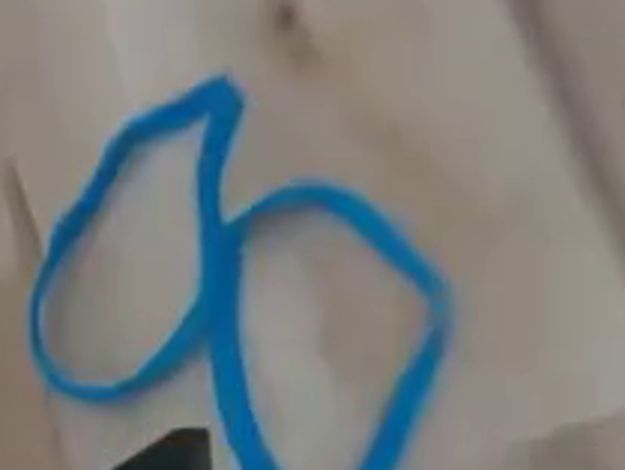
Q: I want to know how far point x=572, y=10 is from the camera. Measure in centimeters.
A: 22.6 cm
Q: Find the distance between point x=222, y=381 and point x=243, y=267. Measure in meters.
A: 0.025 m
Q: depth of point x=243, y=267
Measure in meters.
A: 0.203 m
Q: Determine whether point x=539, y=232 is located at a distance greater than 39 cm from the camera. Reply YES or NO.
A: NO
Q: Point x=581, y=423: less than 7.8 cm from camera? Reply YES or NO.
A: NO
